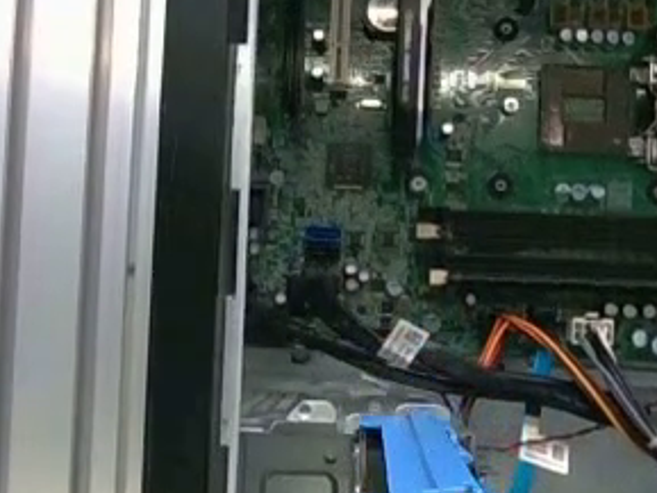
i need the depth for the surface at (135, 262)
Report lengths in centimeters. 44
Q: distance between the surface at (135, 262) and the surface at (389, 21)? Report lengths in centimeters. 17
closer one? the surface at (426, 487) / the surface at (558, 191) surface at (426, 487)
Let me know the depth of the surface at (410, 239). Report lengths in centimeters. 42
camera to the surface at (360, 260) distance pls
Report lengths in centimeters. 42
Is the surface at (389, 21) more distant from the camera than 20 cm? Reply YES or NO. YES
